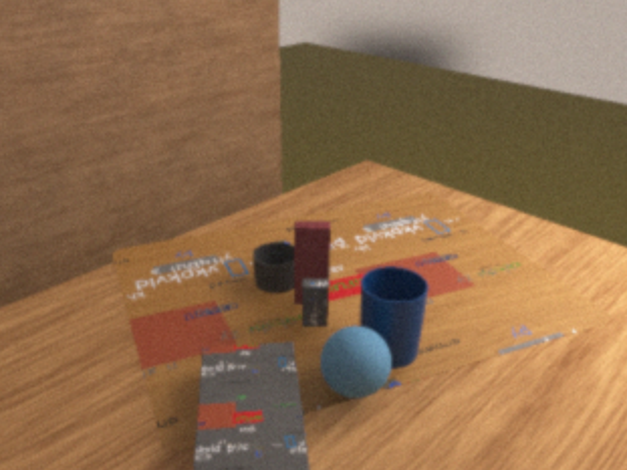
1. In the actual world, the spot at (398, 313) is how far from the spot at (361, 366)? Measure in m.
0.07
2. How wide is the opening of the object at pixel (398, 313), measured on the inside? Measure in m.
0.06
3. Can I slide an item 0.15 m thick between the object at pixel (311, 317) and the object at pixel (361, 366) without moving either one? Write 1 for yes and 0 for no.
0
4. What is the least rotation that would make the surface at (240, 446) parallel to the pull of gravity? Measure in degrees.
90
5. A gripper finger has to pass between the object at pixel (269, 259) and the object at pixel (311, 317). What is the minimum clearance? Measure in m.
0.06
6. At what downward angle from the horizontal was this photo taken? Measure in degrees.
29
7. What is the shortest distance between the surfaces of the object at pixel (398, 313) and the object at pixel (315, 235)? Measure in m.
0.07
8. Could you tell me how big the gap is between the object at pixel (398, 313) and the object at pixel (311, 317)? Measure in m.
0.04
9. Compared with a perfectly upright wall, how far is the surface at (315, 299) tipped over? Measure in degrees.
0
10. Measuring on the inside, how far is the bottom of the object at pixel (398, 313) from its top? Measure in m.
0.08
